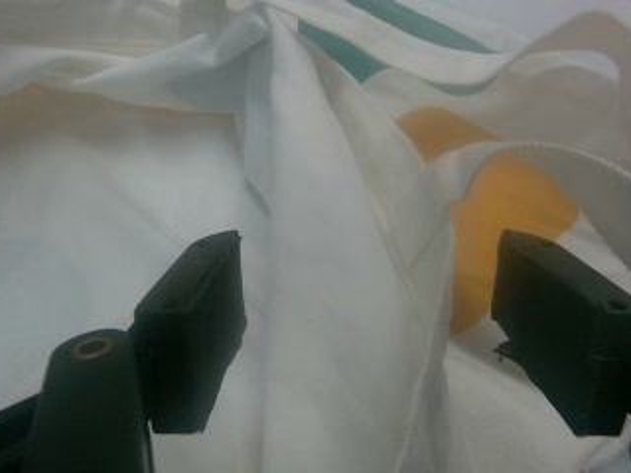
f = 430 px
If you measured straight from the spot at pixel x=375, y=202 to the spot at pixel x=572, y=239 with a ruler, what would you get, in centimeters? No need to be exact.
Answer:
Measured point to point, the spot at pixel x=375, y=202 and the spot at pixel x=572, y=239 are 8 centimeters apart.
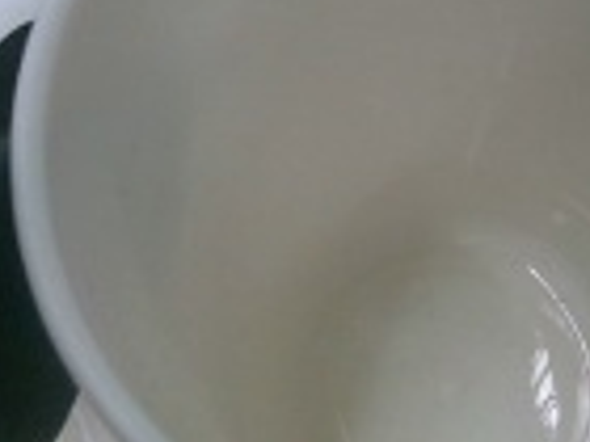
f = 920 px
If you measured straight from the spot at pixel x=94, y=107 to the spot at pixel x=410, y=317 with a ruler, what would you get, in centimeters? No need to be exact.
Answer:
Measured point to point, the spot at pixel x=94, y=107 and the spot at pixel x=410, y=317 are 6 centimeters apart.
